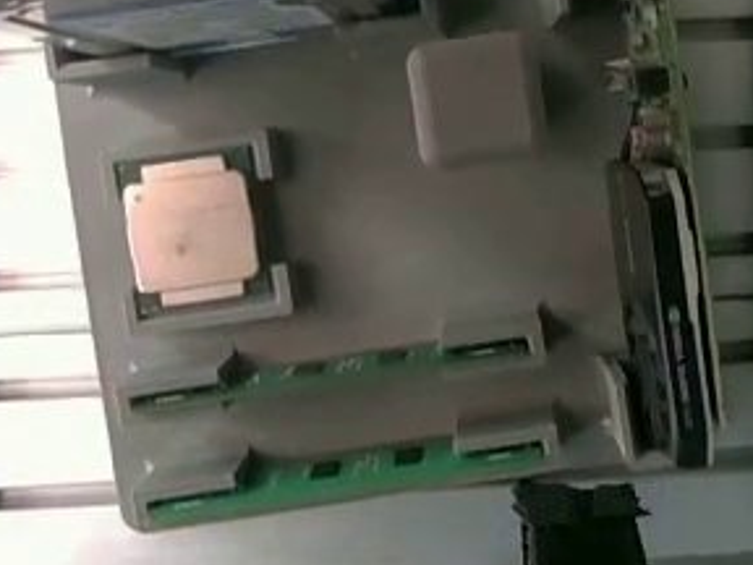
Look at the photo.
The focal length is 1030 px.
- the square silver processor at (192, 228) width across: 1.7 inches
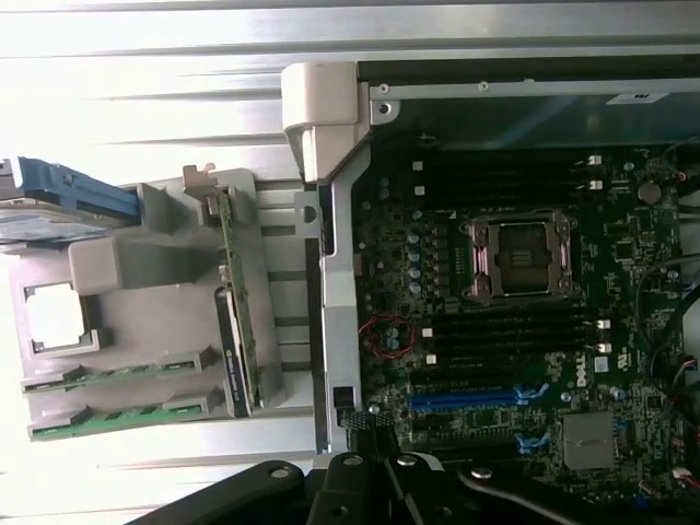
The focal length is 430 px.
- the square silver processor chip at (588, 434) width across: 1.7 inches
